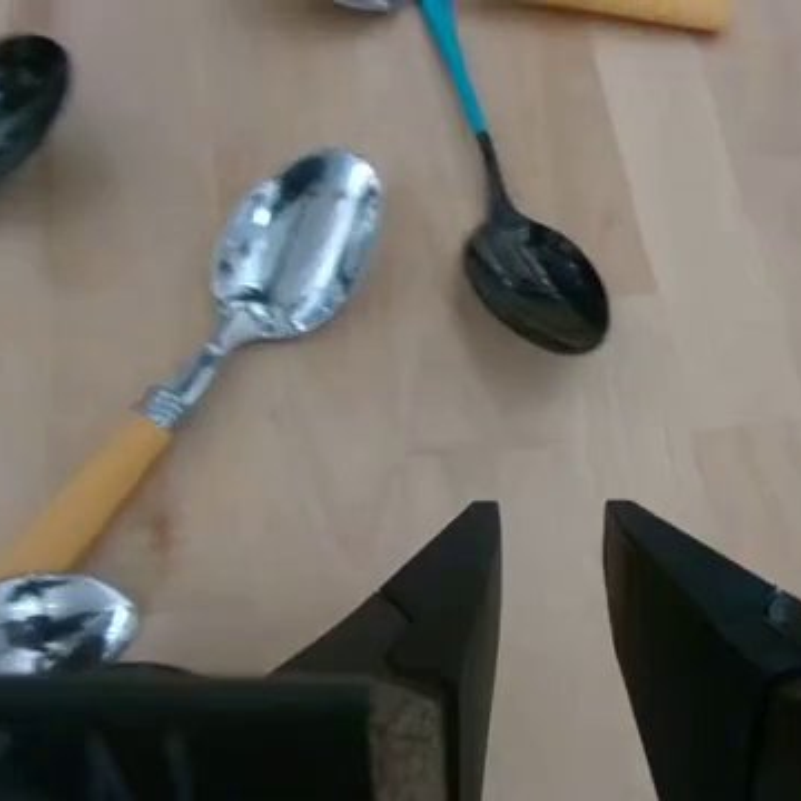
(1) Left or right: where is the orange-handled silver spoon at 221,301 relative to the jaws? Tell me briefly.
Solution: Left, no doubt.
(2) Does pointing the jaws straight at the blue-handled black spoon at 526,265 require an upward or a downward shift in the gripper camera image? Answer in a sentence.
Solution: Move up in the image.
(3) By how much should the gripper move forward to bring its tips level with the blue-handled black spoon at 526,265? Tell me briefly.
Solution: Close to 11.8 cm.
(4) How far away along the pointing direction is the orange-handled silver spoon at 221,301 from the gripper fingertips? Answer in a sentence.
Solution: It's 10.8 cm.
